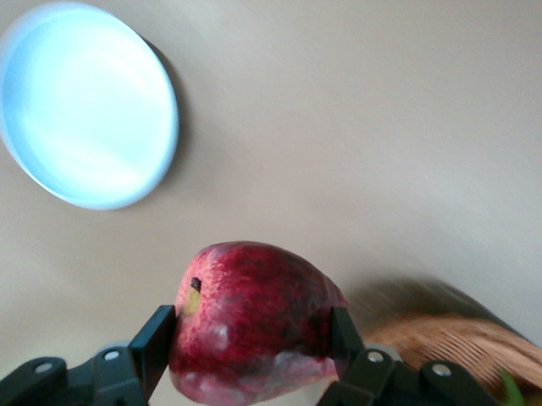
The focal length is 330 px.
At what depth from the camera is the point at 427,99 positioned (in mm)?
319

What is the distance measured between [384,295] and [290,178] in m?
0.172

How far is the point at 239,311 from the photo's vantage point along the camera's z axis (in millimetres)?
128

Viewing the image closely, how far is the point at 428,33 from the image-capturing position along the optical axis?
12.02 inches

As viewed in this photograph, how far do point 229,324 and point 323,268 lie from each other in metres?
0.258

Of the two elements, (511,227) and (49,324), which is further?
(49,324)

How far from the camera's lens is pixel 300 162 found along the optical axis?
34.7 centimetres

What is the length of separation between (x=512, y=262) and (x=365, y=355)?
1.067 ft

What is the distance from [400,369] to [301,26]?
1.014ft

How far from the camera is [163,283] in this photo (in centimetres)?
39.9

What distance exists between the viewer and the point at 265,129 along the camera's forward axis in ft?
1.125

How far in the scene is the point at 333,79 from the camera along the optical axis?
0.324m

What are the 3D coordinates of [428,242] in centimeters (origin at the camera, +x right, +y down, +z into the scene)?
(16.7, 3.8, 35.2)

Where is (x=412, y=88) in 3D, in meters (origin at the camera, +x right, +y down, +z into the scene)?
(0.136, -0.115, 0.318)

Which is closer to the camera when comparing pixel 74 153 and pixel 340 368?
pixel 340 368

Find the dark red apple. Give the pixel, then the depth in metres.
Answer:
[254,321], 0.127 metres

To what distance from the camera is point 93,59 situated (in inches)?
13.42

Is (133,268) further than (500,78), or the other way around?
(133,268)
